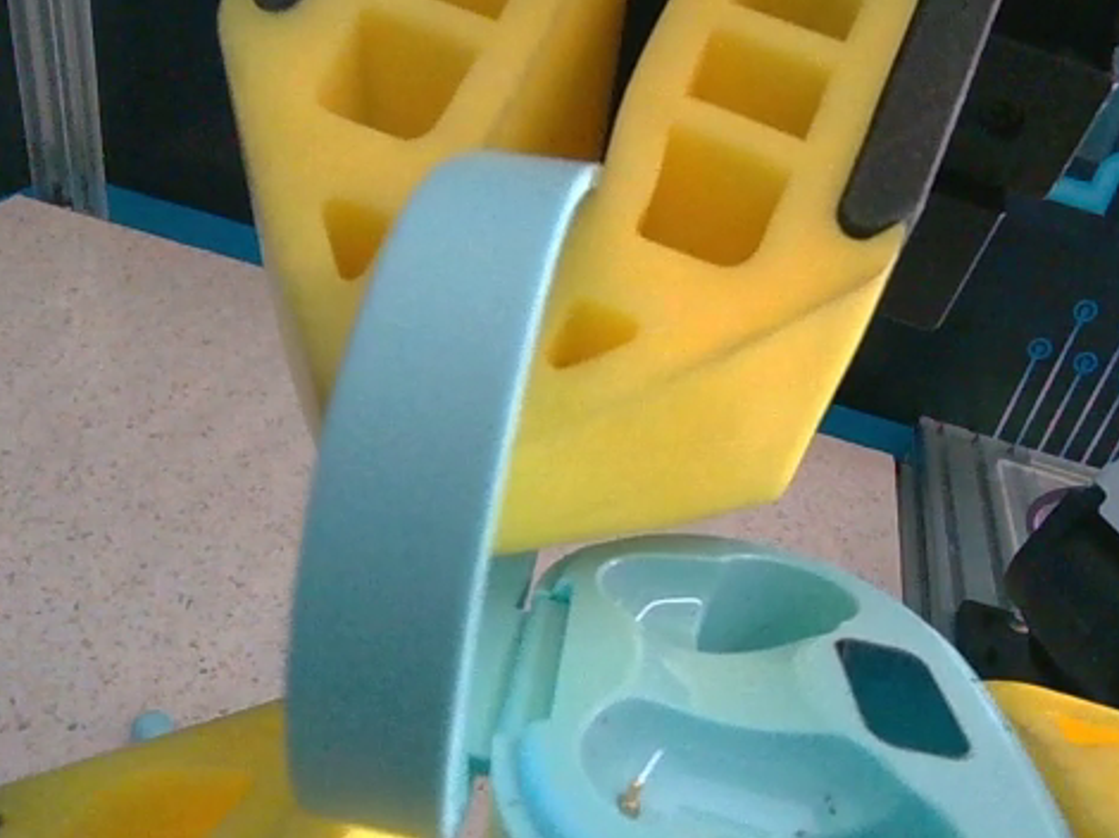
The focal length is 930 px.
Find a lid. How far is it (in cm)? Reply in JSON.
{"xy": [389, 686], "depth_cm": 4.9}
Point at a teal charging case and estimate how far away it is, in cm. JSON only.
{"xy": [744, 765], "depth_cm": 6.1}
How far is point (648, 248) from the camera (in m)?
0.068
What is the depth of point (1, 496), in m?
0.460
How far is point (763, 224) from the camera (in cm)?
7.4
